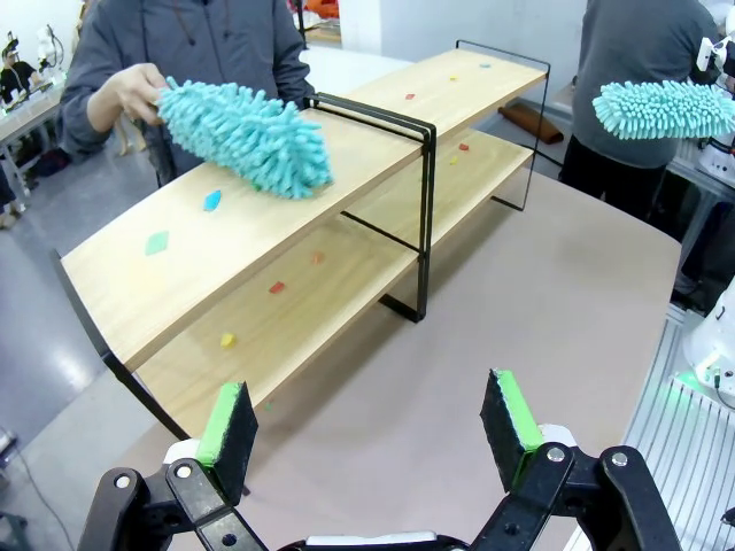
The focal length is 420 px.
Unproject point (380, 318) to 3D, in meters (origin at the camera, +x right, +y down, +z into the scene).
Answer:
(0.024, 0.065, 0.725)

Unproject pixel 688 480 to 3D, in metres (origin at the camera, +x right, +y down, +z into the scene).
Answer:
(0.634, 0.393, 0.575)

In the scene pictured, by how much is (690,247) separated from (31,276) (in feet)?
12.677

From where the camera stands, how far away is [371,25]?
1.698m

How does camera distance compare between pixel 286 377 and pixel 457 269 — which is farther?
pixel 457 269

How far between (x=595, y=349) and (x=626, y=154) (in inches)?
23.21

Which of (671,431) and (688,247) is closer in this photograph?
(671,431)

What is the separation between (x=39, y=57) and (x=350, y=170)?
3943 mm

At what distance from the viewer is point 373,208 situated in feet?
2.232

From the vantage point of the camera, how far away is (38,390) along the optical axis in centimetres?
153.7

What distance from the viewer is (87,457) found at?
4.255ft

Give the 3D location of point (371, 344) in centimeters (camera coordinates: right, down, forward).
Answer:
(0.7, 10.5, 68.7)

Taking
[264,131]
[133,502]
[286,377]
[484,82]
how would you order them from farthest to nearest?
[484,82] → [286,377] → [264,131] → [133,502]

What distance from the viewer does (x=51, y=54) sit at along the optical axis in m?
2.495

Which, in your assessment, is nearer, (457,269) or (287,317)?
(287,317)

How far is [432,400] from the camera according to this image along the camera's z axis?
0.611 meters

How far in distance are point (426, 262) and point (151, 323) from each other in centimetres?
40.2

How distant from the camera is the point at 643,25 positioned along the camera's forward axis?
65.2 centimetres

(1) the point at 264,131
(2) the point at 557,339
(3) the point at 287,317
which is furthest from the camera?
(2) the point at 557,339

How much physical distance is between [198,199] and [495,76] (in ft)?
1.725

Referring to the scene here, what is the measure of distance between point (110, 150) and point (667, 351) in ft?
13.655

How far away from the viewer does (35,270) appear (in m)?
2.153

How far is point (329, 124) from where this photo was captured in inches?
20.29
